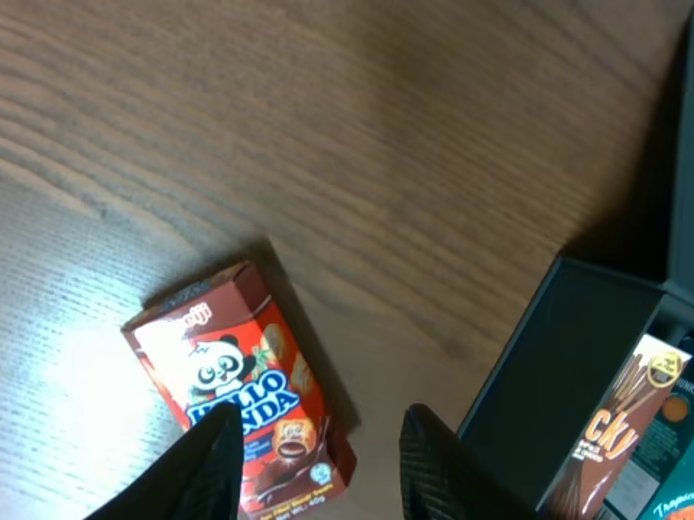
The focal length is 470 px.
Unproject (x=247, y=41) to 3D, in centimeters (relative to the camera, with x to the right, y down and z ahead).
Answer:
(-5.4, -11.8, 24.9)

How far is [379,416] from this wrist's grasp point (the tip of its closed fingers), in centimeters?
22.6

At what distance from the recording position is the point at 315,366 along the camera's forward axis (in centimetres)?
29.3

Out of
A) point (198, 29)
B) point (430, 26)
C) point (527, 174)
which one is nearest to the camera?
point (198, 29)

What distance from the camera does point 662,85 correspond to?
301 mm

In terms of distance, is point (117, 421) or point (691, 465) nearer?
point (117, 421)

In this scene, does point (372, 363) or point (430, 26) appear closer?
point (430, 26)

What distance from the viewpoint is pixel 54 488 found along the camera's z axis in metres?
0.276

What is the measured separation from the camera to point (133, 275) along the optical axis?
0.261 m

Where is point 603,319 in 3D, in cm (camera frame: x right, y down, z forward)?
(13.7, 3.2, 25.9)

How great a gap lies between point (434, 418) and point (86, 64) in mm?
250

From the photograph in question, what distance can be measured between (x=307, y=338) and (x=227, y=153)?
11.9 cm

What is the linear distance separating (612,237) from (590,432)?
0.126 m

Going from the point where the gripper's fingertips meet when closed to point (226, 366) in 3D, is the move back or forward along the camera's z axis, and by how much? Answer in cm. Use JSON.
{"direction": "forward", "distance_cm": 14.4}

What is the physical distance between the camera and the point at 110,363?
0.879 feet

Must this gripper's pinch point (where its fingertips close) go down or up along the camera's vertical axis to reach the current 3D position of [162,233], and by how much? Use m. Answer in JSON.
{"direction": "up", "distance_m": 0.049}

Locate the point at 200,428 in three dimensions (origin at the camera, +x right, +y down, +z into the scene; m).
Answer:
(-0.025, 0.029, 0.078)

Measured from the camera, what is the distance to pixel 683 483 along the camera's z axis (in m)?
0.308

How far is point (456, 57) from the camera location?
0.894ft

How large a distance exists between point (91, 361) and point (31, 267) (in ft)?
0.208

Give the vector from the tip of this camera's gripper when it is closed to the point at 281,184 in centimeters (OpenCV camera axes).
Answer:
(-3.1, -7.7, 17.2)

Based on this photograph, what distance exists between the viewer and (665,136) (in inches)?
12.14

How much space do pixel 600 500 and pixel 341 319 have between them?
21.4 centimetres

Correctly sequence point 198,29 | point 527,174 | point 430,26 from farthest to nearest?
point 527,174
point 430,26
point 198,29

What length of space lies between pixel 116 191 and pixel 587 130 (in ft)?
0.925

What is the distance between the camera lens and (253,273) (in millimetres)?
250

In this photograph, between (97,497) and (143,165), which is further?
(97,497)
